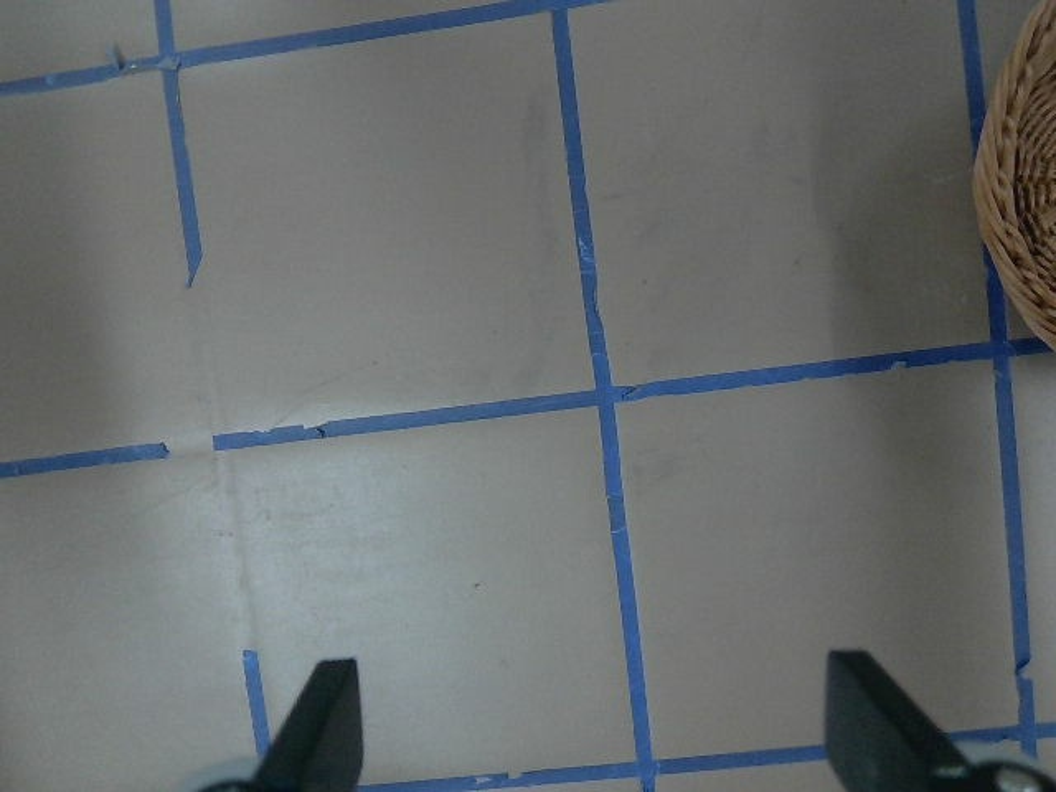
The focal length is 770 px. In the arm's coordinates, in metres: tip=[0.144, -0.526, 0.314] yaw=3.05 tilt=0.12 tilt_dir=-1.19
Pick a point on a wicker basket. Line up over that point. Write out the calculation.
Wicker basket: pixel (1017, 240)
Where the gripper would land: (582, 487)
Offset right in the picture ≈ 0.222 m
Offset up in the picture ≈ 0.129 m
Picture right, in the arm's axes = (cos(yaw), sin(yaw)) = (cos(3.05), sin(3.05)) = (-0.996, 0.091)
Picture up, in the arm's axes = (-sin(yaw), cos(yaw)) = (-0.091, -0.996)
Move = offset right × picture right + offset up × picture up = 0.222 × (-0.996, 0.091) + 0.129 × (-0.091, -0.996) = (-0.233, -0.108) m
Goal = tip + move = (0.144, -0.526) + (-0.233, -0.108) = (-0.089, -0.634) m
Distance to move = √((-0.233)² + (-0.108)²) = 0.257 m
Already lined up (within 0.02 m)? 0.257 ≥ 0.02, so no
